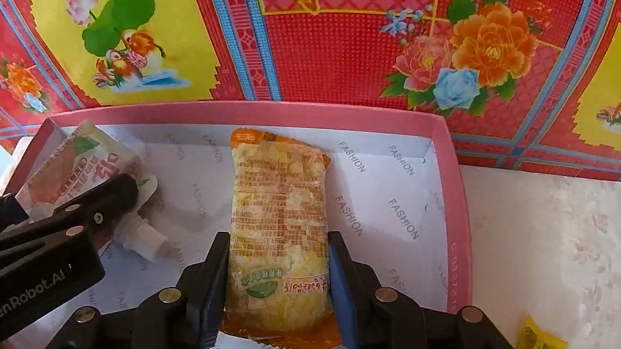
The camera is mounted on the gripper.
[request] Find the depth of the yellow corn snack packet at [278, 282]. Answer in centimeters. Number only.
[reply] 9.6
[request] Width across the yellow corn snack packet at [278, 282], please. Answer in centimeters. Number only.
[reply] 3.6
